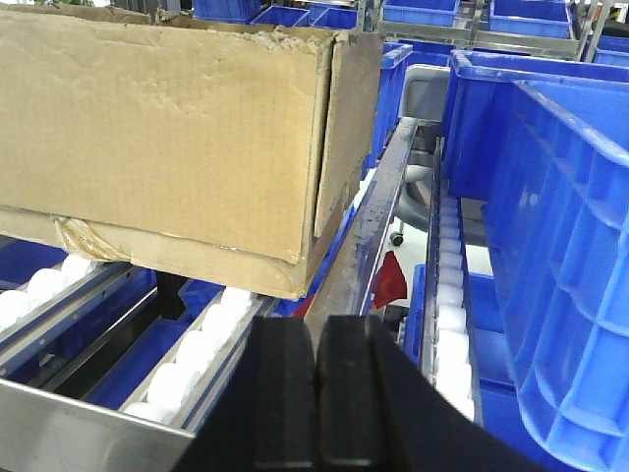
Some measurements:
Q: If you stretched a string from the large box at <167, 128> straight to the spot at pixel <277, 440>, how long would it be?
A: The large box at <167, 128> and the spot at pixel <277, 440> sit about 291 millimeters from each other.
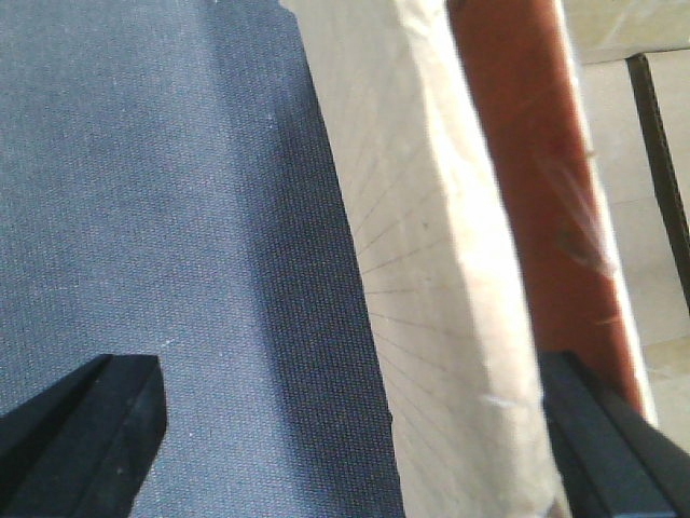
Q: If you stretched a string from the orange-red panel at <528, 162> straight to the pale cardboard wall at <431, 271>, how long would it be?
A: The orange-red panel at <528, 162> and the pale cardboard wall at <431, 271> sit about 38 millimeters from each other.
